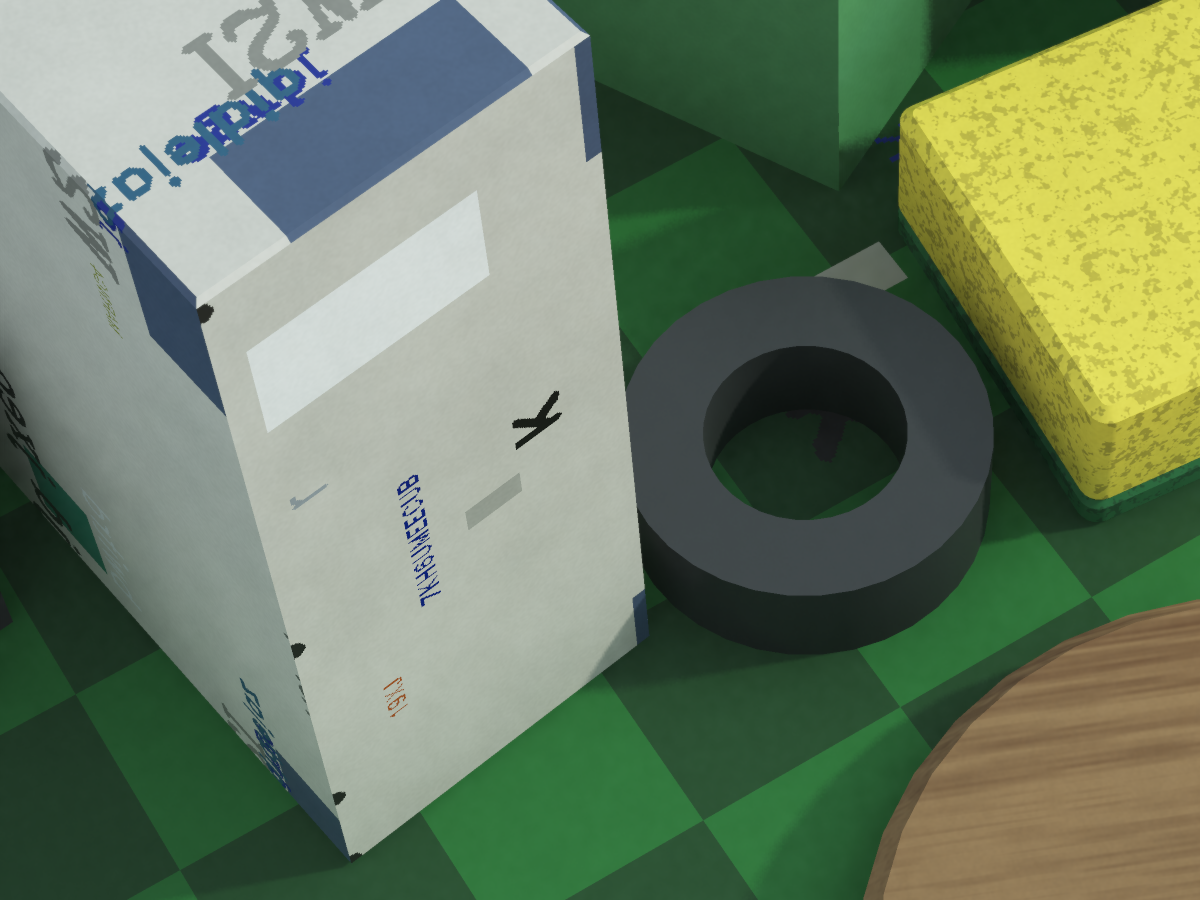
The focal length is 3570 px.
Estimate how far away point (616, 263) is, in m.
0.60
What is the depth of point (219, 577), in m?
0.49
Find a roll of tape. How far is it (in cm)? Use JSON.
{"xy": [822, 368], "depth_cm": 57.0}
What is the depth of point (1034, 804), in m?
0.53
